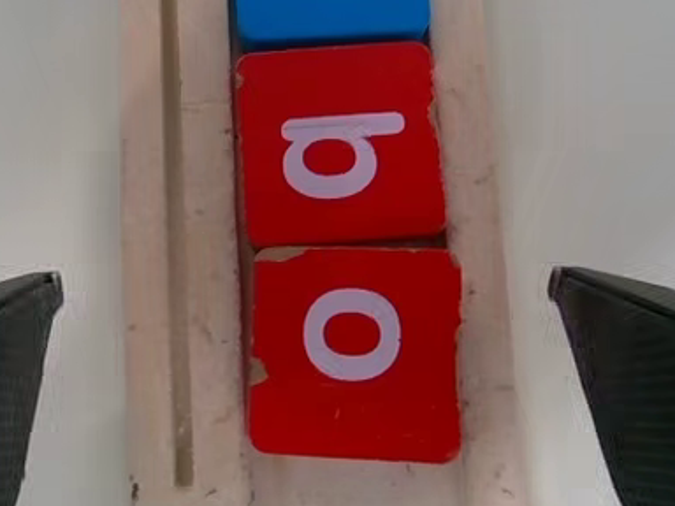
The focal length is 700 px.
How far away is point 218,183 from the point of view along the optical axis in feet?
0.361

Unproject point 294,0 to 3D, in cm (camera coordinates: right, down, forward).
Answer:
(-0.7, -4.0, 10.9)

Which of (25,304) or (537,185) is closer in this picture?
(25,304)

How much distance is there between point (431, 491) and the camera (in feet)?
0.359

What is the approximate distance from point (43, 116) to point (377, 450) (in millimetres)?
80

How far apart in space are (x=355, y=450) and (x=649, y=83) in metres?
0.080

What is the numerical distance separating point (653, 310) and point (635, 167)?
4.8cm

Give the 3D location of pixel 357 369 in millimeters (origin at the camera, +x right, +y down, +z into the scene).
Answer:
(3, 17, 100)

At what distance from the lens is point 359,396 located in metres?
0.100

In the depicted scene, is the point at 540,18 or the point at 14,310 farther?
the point at 540,18

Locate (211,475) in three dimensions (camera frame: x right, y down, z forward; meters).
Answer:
(-0.019, 0.034, 0.105)

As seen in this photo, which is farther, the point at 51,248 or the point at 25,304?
the point at 51,248

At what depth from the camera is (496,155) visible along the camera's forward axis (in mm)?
116

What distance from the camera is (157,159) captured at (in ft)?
0.363

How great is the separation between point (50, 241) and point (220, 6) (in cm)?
5.0

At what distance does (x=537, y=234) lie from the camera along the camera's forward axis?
11.8 cm

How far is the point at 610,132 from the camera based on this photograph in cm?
12.1

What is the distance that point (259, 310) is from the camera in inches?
3.97

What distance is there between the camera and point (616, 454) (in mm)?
89

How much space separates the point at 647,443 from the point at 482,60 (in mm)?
65

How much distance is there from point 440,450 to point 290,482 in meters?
0.025
